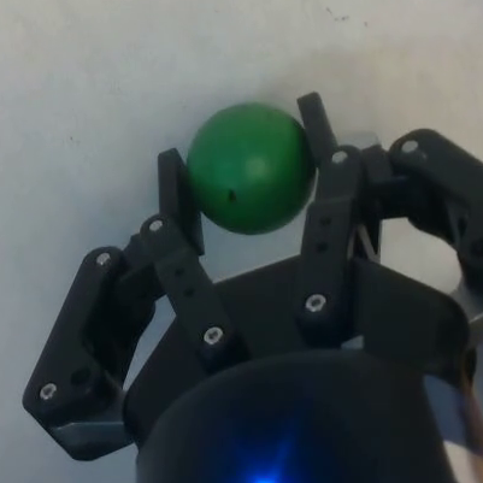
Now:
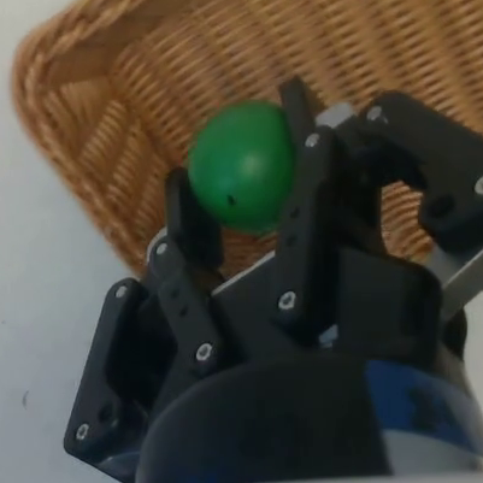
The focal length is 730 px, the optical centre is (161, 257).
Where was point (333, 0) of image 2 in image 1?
out of view
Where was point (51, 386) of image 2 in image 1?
out of view
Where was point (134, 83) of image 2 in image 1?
out of view
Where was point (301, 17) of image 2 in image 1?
out of view
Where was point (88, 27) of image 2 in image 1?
out of view
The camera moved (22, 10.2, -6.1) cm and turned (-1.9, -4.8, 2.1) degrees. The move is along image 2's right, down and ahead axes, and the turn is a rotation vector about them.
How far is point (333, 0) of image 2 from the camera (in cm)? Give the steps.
Match in image 1: out of view, so can't triangulate
Estimated depth ≈ 33.4 cm
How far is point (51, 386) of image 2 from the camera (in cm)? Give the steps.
Match in image 1: out of view, so can't triangulate
Estimated depth ≈ 51.8 cm
